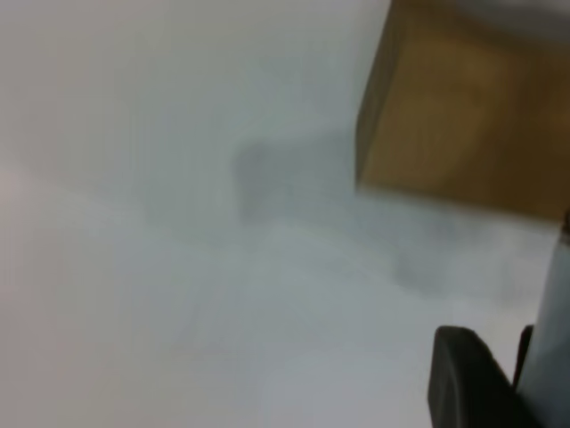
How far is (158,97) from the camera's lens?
0.454 feet

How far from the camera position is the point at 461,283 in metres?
0.163

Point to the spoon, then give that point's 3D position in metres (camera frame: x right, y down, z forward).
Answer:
[552,348], at (0.056, 0.027, 0.112)

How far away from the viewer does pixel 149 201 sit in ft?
0.523

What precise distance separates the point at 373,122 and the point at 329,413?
0.462 ft

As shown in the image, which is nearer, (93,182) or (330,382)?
(93,182)

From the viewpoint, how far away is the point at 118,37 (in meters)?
0.130

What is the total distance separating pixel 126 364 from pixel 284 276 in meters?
0.080

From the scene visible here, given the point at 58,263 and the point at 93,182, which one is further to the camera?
the point at 58,263

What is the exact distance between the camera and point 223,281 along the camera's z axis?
0.175 meters

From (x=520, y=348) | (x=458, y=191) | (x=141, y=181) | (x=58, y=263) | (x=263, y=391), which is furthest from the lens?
(x=263, y=391)

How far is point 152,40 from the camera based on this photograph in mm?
129

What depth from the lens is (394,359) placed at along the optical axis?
18.7cm

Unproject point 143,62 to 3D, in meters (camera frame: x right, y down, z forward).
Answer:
(-0.033, -0.038, 0.133)

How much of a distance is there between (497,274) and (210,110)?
0.094m

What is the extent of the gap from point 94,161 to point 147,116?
0.023 metres

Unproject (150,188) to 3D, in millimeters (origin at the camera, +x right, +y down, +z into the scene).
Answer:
(-37, -9, 156)

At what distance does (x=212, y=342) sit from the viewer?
0.194m
